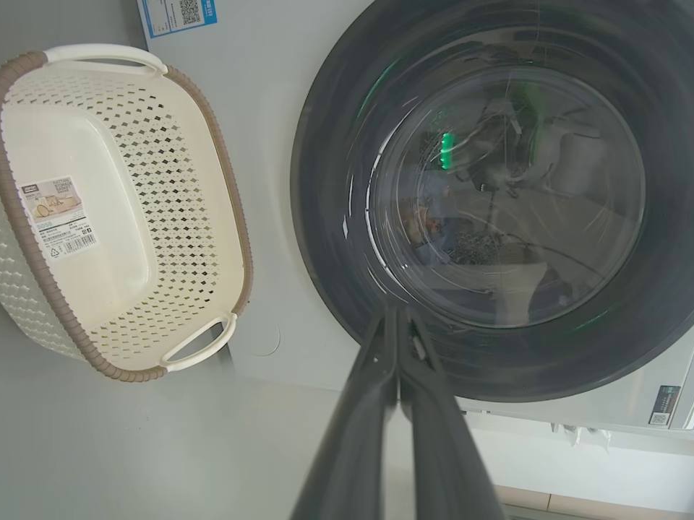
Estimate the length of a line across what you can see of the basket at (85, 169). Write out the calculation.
True size ~ 27.3 cm
Edges: (38, 52), (166, 372)
Apparent size = sqrt((166 - 38)**2 + (372 - 52)**2) = 345 px
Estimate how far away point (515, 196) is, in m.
0.410
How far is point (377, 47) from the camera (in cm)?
33.7
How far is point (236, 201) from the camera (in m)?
0.434
